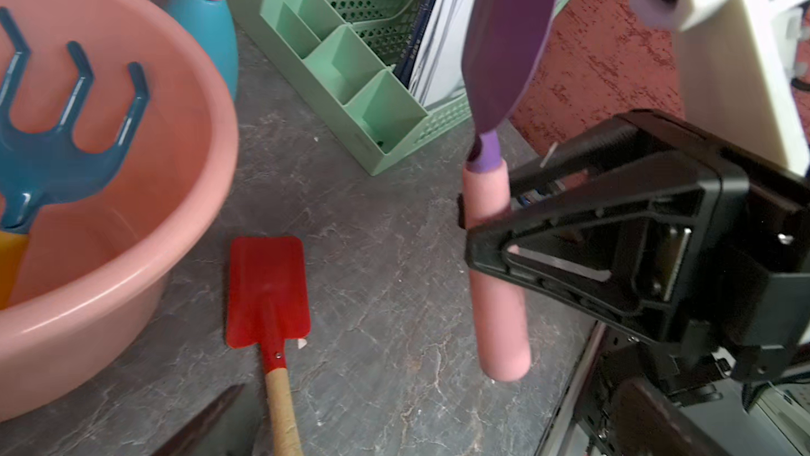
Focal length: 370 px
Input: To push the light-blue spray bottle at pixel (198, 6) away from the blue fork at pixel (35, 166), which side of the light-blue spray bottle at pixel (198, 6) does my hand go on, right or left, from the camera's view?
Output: left
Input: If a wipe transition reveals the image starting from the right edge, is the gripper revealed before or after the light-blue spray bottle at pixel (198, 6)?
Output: before
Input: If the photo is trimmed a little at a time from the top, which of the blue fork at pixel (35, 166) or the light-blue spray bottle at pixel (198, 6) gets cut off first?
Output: the light-blue spray bottle
